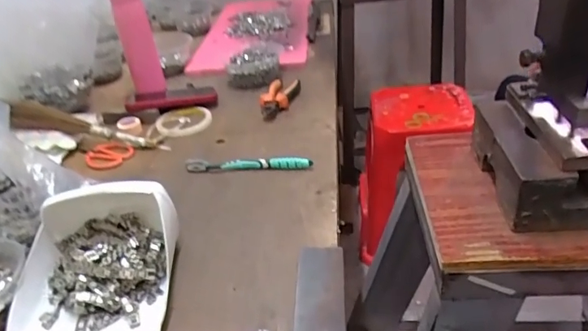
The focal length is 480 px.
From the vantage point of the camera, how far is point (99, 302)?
476mm

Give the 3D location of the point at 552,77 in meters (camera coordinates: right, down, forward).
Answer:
(0.296, -0.101, 0.544)

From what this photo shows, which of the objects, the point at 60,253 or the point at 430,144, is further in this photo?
the point at 430,144

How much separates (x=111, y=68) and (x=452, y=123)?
879mm

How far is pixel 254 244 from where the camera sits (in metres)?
0.565

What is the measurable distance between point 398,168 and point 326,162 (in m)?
0.754

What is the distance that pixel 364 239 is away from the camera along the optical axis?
150.5cm

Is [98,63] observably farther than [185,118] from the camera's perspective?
Yes

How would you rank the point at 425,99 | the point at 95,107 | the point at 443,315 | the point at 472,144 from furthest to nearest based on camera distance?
the point at 425,99 > the point at 95,107 > the point at 472,144 > the point at 443,315

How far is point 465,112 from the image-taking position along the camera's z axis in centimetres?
134.3

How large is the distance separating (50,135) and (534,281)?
0.754m

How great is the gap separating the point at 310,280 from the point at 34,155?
0.417 metres

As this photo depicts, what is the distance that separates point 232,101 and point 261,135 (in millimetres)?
136

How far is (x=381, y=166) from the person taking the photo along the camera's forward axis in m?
1.410

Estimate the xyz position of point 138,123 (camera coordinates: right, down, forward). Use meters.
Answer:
(-0.273, -0.073, 0.834)

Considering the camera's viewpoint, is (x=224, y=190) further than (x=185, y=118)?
No

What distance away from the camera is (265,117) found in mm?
821

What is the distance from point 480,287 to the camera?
56.9 centimetres

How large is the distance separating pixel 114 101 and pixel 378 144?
74.7cm

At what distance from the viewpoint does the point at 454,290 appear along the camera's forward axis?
0.567m

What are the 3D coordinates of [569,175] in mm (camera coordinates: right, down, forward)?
(312, 11, 537)

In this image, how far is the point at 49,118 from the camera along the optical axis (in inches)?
31.04

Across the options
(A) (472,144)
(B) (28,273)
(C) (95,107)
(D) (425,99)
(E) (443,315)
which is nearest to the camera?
(B) (28,273)
